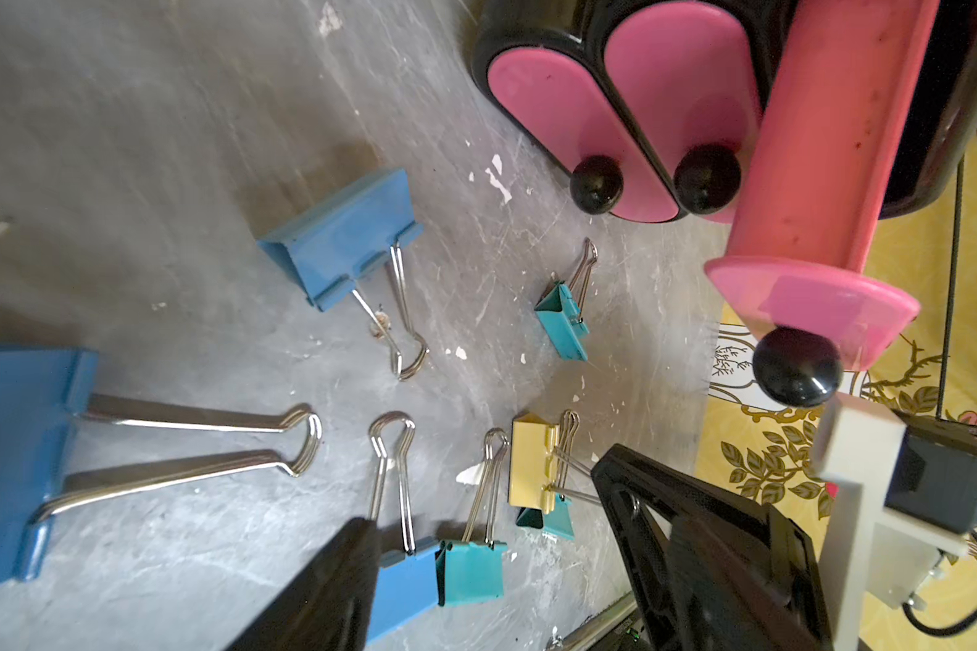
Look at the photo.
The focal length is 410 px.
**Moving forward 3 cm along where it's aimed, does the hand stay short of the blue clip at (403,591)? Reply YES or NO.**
YES

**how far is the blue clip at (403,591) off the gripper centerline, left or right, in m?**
0.048 m left

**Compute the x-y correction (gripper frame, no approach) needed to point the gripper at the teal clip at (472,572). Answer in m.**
0.023 m left, 0.122 m down

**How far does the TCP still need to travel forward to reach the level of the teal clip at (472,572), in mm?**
70 mm

